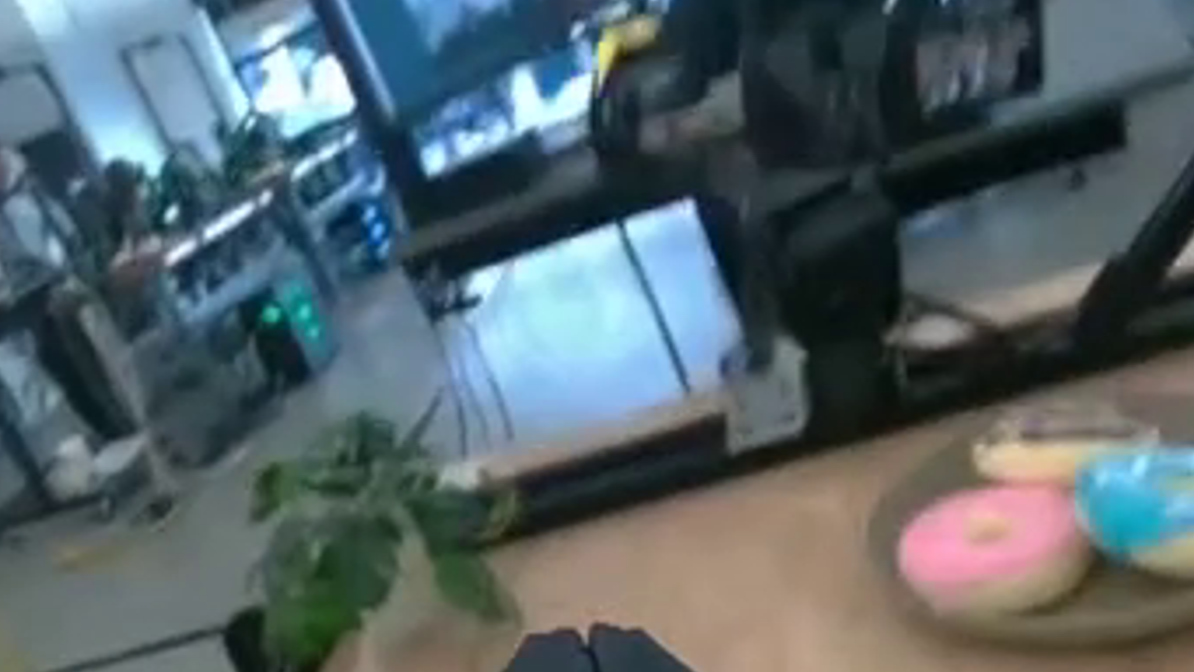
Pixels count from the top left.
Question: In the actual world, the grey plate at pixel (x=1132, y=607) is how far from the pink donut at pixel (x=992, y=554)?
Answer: 2.3 inches

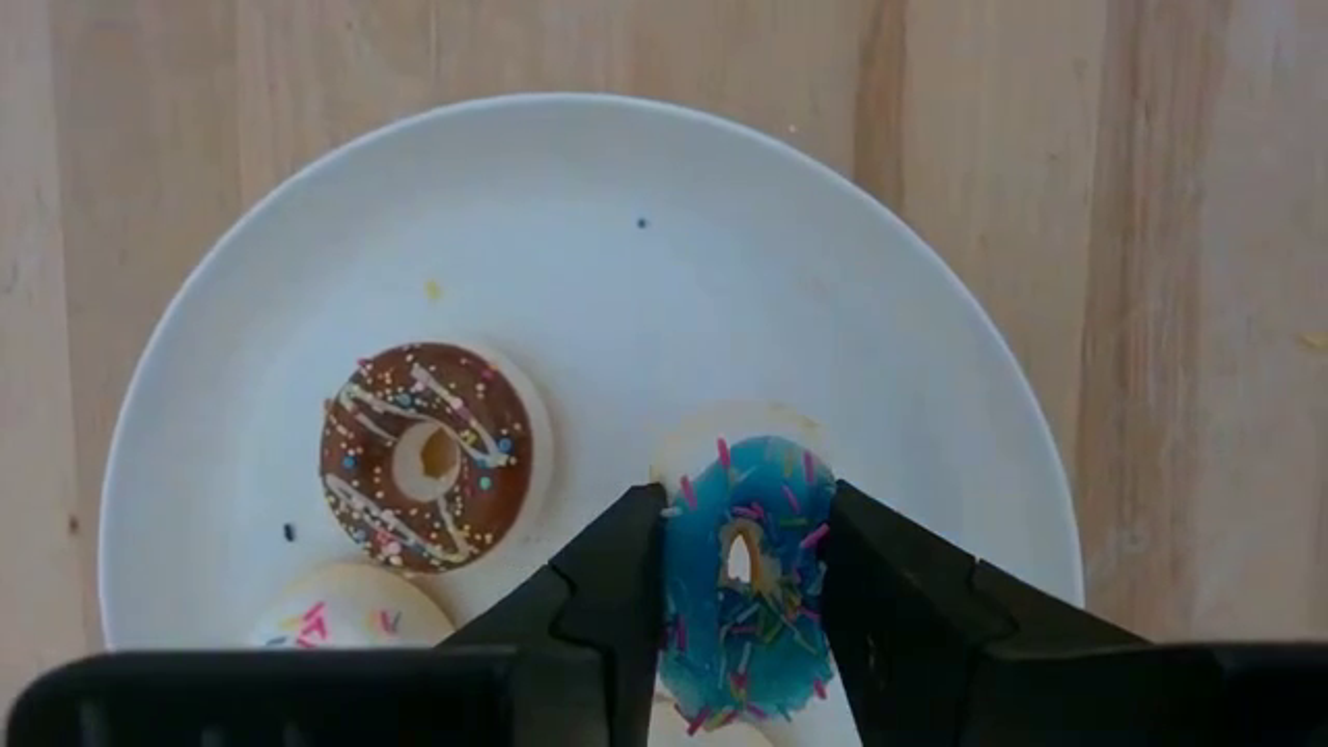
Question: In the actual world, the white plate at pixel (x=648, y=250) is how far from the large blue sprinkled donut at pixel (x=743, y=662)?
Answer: 3.3 inches

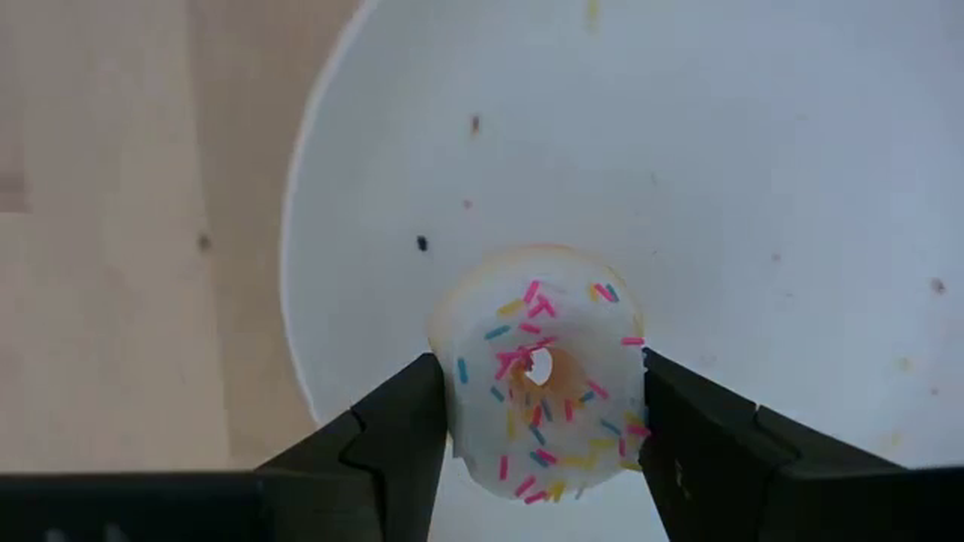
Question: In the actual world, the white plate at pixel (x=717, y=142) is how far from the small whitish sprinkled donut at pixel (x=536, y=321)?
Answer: 2.6 inches

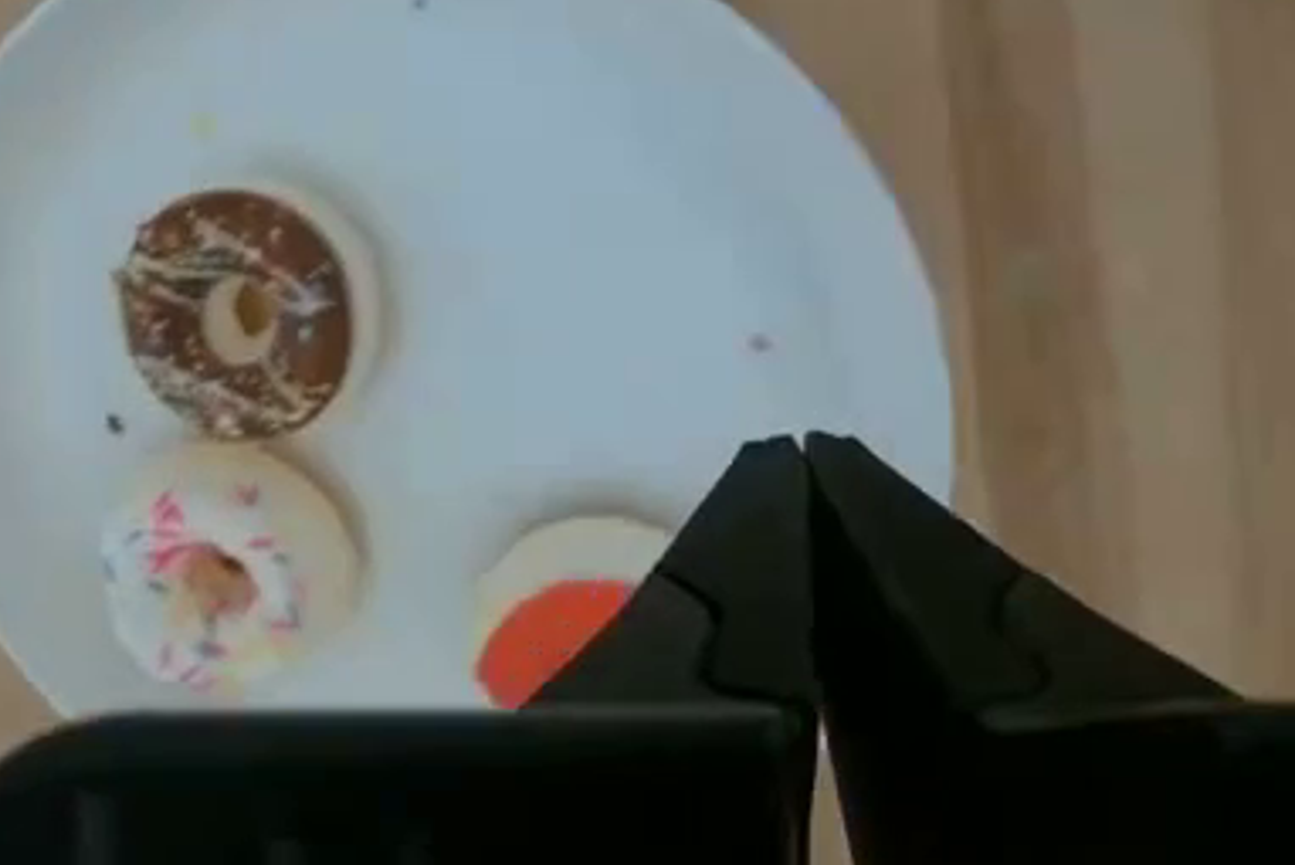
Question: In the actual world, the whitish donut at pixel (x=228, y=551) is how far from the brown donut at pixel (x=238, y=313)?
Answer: 1.9 inches

